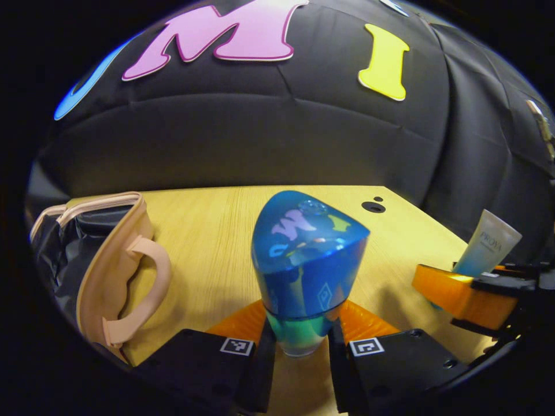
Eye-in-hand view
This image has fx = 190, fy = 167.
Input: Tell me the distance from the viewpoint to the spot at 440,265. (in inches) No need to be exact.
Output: about 8in
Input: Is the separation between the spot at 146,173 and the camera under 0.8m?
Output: yes
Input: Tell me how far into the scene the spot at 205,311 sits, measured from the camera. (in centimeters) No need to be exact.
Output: about 16cm
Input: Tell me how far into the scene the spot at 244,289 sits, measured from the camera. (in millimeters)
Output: about 189mm
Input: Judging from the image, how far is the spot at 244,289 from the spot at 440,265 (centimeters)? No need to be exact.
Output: about 30cm
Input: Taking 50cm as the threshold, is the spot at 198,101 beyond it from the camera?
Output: no
